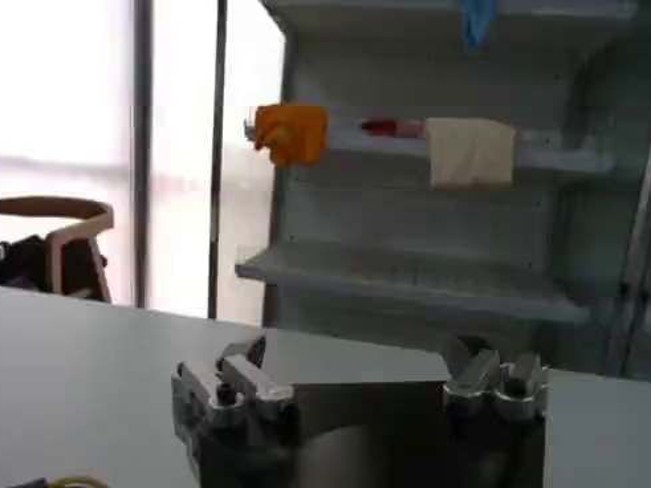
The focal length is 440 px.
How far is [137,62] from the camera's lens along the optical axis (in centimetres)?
183.7

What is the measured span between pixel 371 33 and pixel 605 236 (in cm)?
92.3

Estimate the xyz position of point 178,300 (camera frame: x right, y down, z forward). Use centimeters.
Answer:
(-64.8, 24.9, 196.3)

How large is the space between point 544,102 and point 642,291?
68.6 cm

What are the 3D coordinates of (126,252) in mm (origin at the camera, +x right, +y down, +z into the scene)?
(-894, 40, 2014)

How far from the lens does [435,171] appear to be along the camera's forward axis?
1049 mm

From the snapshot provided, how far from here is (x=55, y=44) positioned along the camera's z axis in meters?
1.94

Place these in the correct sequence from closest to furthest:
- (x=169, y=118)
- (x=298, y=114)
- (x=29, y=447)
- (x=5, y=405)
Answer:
(x=29, y=447), (x=5, y=405), (x=298, y=114), (x=169, y=118)

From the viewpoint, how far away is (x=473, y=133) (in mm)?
1027

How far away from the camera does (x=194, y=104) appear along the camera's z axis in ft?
5.92

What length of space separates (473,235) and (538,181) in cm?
25.9

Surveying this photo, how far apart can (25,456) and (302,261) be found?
957 mm

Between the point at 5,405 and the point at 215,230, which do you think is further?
the point at 215,230

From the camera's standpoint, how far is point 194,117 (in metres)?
1.81

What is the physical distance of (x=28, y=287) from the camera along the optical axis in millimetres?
1557

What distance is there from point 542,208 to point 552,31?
1.691 ft

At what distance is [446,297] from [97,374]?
0.82 metres

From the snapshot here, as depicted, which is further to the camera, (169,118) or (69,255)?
(169,118)

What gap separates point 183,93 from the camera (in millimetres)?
1811

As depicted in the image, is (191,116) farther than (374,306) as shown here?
Yes

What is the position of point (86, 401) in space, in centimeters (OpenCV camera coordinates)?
(-22.6, 14.9, 42.0)

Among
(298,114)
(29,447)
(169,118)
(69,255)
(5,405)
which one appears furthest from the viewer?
(169,118)

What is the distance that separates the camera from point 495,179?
3.363ft
